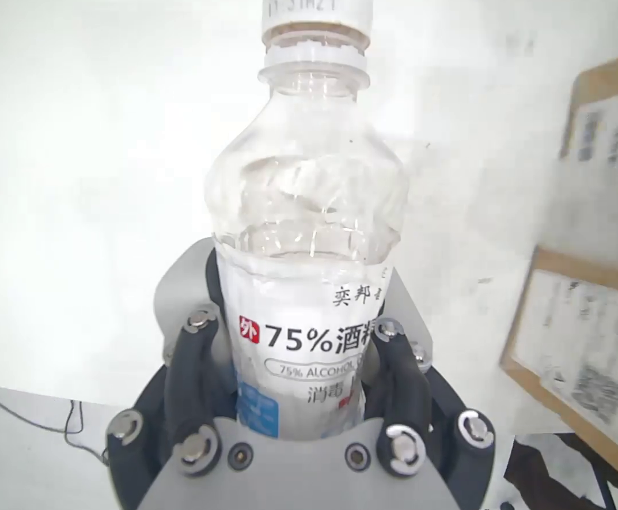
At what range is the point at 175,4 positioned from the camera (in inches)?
6.28

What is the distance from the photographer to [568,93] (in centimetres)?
18.8

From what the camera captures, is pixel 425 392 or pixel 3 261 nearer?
pixel 425 392

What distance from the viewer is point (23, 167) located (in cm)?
17.2

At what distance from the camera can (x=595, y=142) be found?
17.1 cm

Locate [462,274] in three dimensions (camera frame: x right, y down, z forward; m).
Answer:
(0.119, 0.015, 0.213)

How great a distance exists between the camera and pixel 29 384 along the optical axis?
0.205m

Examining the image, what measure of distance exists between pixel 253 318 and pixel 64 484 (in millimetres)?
1523

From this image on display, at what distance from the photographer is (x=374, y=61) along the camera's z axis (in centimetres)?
17.6

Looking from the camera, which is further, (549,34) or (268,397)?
(549,34)

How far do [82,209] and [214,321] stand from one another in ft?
0.533

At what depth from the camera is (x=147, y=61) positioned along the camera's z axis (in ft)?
0.543

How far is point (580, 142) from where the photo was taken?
0.596 ft

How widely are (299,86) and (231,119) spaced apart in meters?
0.120

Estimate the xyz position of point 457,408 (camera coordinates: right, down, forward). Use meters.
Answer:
(0.041, 0.043, 0.074)

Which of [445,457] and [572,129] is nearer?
[445,457]

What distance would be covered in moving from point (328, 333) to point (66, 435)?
133.0 centimetres

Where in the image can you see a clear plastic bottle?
(306,244)
